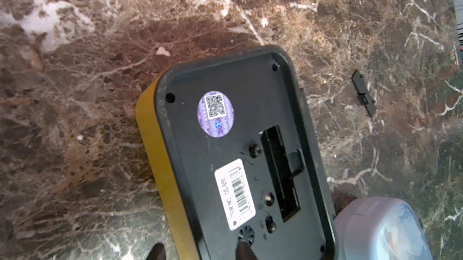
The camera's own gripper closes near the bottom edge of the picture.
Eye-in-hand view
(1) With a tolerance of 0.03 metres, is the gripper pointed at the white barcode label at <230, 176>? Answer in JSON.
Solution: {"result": true}
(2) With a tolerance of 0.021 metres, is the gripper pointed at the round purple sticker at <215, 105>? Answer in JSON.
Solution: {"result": false}
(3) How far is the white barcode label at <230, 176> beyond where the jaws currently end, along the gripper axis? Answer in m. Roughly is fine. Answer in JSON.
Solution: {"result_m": 0.04}
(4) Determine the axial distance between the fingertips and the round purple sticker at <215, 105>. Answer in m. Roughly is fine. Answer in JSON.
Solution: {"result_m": 0.05}
